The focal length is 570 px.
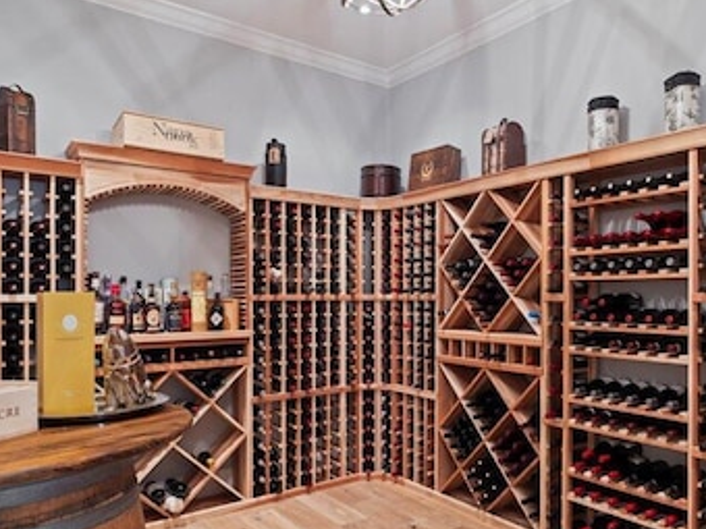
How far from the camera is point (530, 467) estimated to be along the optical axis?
9.63 ft

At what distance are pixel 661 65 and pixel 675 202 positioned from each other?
0.69 m

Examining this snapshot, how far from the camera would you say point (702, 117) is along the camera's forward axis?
7.92ft

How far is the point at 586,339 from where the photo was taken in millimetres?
2714

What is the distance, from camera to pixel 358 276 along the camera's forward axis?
4.17 metres

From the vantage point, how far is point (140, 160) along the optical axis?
348cm

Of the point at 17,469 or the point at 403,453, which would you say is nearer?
the point at 17,469

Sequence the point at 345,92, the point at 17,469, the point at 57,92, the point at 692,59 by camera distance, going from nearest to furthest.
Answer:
the point at 17,469, the point at 692,59, the point at 57,92, the point at 345,92

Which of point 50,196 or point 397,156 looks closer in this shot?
point 50,196

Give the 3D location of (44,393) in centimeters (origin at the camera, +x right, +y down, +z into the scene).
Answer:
(-66, 29, 140)

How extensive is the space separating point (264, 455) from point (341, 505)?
598 millimetres

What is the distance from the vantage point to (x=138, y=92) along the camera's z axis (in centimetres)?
381

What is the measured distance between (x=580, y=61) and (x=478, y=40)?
902mm

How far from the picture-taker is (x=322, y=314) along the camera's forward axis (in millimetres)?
4080

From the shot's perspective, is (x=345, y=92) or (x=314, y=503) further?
(x=345, y=92)

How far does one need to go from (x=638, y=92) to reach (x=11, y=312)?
3.35m

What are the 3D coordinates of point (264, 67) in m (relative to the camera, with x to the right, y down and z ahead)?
(-0.56, -1.37, 4.24)

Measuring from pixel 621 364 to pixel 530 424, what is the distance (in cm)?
61

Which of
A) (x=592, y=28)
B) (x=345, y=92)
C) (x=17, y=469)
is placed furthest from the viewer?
(x=345, y=92)

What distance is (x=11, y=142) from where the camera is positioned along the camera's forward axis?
10.7 feet

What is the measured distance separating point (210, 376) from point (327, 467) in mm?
1029

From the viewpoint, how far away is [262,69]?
423 cm

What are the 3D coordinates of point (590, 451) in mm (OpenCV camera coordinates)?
(1211, 951, 2668)
